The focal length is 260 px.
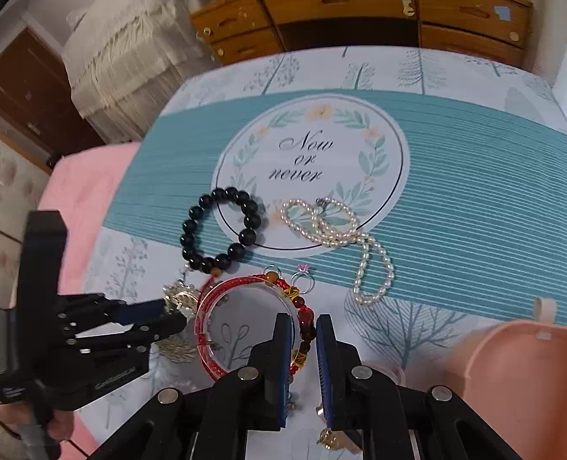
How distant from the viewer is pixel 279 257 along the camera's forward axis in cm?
21.6

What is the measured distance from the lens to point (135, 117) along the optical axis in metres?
1.387

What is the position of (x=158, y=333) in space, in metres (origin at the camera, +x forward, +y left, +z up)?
(0.178, 0.101, -0.079)

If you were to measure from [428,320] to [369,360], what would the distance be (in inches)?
2.01

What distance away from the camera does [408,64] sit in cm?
27.0

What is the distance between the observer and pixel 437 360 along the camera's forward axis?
0.138 meters

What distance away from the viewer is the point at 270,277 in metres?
0.144

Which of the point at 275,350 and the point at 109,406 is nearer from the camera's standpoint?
the point at 275,350

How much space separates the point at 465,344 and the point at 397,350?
4.9 cm

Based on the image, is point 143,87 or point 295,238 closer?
point 295,238

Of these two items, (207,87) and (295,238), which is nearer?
(295,238)

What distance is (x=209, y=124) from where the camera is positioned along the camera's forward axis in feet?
1.140

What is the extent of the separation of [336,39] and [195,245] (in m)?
0.880

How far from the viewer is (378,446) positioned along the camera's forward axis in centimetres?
3.8

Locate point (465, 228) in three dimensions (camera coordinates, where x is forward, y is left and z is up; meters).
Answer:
(0.168, -0.142, 0.005)

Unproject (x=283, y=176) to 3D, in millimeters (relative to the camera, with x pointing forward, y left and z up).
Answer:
(251, 0, 53)

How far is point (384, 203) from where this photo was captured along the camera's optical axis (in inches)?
7.96

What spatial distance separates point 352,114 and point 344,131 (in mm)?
29

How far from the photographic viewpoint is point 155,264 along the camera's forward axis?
0.271 meters

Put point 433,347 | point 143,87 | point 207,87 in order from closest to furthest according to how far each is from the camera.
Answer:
point 433,347 < point 207,87 < point 143,87

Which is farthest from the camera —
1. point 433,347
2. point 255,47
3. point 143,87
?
point 143,87

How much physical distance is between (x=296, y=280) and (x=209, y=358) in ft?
0.304

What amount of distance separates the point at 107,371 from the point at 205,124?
33.8cm
